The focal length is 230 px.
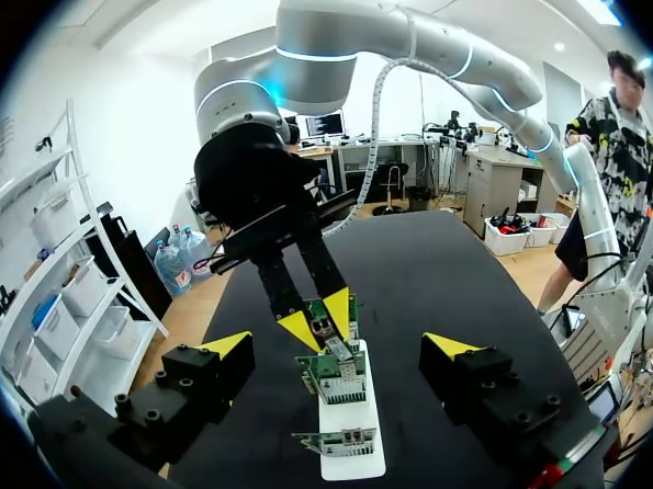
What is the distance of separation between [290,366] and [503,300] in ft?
1.414

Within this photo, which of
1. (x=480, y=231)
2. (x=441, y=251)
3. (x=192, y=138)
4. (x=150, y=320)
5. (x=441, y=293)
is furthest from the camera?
(x=192, y=138)

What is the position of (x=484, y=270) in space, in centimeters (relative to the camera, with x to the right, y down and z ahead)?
(36.8, 5.8, 44.7)

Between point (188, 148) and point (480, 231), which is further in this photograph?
point (188, 148)

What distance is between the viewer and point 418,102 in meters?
2.422

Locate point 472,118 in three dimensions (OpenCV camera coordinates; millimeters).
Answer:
(1961, -1743, 2343)

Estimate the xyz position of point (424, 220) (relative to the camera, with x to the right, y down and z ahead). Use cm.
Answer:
(30.7, -7.6, 68.2)

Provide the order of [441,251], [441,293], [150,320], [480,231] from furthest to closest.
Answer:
[480,231], [150,320], [441,251], [441,293]

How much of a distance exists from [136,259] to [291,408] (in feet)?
5.678

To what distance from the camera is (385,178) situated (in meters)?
2.181

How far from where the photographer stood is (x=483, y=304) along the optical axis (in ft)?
1.212

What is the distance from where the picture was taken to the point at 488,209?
5.378 ft

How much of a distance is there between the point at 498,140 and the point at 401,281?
2958 mm

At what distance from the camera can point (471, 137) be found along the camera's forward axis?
1.653m

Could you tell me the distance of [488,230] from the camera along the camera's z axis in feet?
5.305

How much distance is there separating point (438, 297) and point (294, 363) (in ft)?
0.985

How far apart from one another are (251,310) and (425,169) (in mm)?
2707

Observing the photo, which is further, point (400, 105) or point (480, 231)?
point (400, 105)

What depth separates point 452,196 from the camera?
267.3 cm

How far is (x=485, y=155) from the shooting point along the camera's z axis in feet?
5.309

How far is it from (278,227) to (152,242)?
230.4 centimetres

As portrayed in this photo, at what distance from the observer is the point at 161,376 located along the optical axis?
0.062 metres

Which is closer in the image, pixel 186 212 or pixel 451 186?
pixel 186 212
